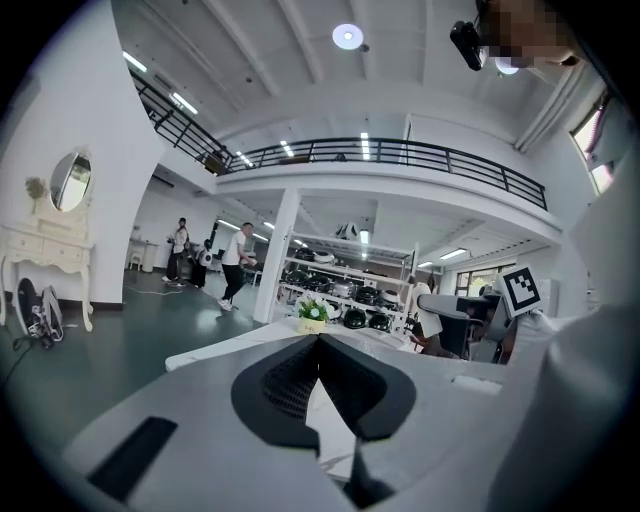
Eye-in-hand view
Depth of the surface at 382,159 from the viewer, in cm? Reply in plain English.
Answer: The surface at 382,159 sits 242.6 cm from the camera.
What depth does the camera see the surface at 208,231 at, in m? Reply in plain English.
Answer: The z-distance from the camera to the surface at 208,231 is 4.354 m.
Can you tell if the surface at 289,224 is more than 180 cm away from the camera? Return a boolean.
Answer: true
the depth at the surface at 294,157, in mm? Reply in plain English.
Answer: The z-distance from the camera to the surface at 294,157 is 2937 mm.
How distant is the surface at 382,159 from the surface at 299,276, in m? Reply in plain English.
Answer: The distance from the surface at 299,276 to the surface at 382,159 is 2.626 m.
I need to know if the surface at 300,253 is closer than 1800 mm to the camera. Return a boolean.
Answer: false
